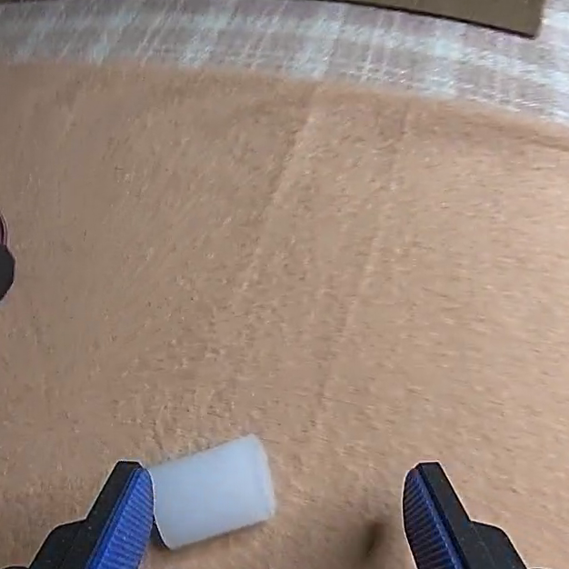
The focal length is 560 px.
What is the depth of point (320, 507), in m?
0.127
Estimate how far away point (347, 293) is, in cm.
14.6
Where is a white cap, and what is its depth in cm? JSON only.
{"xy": [212, 504], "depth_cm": 12.3}
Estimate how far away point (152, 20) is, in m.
0.207
